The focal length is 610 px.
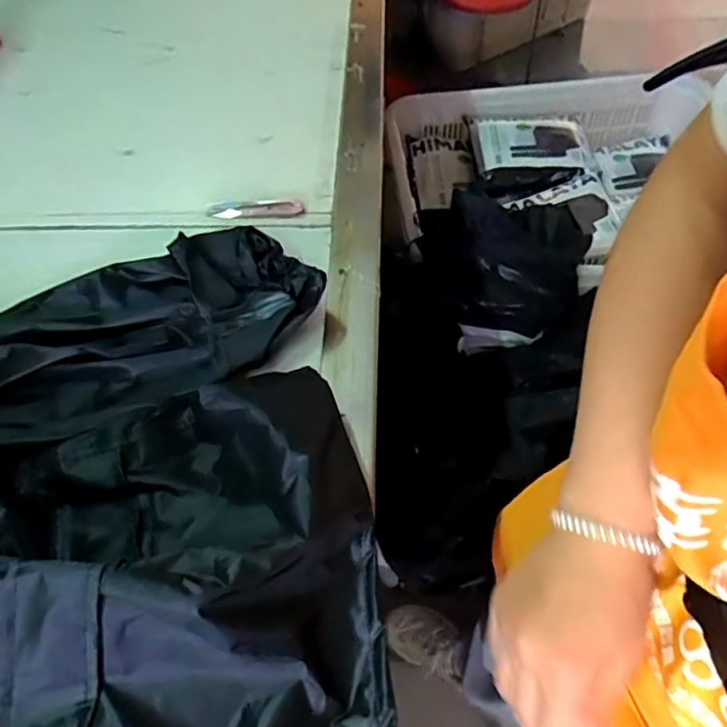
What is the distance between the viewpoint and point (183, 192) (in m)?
1.30

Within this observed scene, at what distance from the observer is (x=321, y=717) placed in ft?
1.28

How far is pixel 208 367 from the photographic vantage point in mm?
526

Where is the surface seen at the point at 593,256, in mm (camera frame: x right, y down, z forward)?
(462, -216, 1225)

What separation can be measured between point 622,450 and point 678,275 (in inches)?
3.73

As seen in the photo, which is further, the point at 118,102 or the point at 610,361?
the point at 118,102

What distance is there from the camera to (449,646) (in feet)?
3.47

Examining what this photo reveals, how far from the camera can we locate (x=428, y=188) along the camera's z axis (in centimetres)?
142.0

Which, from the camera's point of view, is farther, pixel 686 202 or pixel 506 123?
pixel 506 123

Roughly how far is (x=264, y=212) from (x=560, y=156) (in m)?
0.99

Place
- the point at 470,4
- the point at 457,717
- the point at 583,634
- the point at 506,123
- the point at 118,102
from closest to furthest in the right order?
the point at 583,634
the point at 118,102
the point at 457,717
the point at 506,123
the point at 470,4

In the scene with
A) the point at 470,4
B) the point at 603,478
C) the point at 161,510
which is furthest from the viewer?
the point at 470,4

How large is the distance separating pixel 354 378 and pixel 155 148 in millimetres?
815

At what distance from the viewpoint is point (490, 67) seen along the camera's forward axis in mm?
2172

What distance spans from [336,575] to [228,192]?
113.4cm

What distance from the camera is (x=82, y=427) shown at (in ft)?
1.60

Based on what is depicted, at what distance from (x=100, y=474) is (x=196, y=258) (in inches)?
8.15

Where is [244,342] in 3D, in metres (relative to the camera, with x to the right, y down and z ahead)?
(-0.103, -0.018, 0.529)

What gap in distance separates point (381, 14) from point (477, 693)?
1.04 meters

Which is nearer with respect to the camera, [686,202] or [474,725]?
[686,202]

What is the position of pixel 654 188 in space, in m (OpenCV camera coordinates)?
(0.159, -0.095, 0.333)

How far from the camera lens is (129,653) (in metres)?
0.38

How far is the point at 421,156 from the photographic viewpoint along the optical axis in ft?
4.75
